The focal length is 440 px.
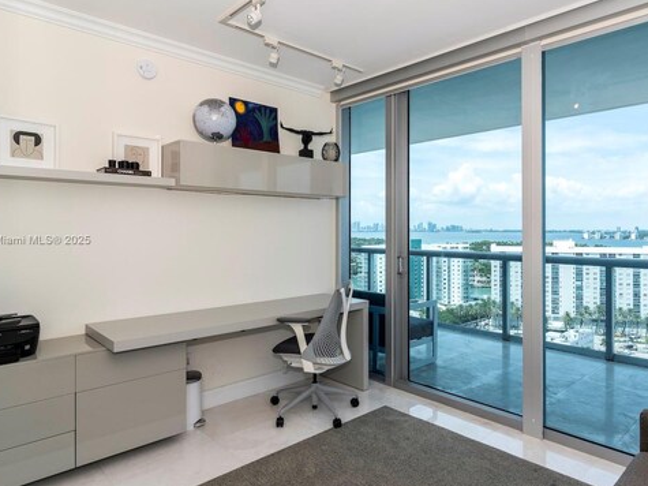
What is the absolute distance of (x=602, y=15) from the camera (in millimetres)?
2433

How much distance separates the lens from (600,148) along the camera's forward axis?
8.41 feet

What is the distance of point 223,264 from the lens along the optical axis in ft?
11.6

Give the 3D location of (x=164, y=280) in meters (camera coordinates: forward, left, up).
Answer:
(3.24, 1.14, -0.27)

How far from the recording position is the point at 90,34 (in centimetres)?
290

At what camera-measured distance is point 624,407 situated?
2633mm

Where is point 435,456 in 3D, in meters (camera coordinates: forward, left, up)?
(2.62, -0.69, -1.30)

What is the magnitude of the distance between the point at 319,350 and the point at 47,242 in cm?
184

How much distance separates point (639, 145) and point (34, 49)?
3.60 meters

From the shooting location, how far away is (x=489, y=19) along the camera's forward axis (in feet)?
8.89

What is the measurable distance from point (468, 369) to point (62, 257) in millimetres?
3000

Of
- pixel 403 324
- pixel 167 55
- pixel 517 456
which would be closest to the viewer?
pixel 517 456

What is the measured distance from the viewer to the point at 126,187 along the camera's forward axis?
3.07m

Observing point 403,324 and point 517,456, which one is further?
point 403,324

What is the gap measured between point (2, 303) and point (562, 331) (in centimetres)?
344

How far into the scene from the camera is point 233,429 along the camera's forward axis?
3089 millimetres

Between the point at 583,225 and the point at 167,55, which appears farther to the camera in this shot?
the point at 167,55

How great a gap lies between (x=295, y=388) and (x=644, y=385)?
96.3 inches

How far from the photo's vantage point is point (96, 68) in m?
2.93

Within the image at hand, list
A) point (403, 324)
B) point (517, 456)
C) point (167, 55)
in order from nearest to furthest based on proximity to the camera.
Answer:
point (517, 456) < point (167, 55) < point (403, 324)

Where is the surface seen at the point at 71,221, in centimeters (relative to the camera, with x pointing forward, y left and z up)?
(286, 158, 13)

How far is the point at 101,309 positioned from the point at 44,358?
62cm

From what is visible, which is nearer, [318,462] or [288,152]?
[318,462]
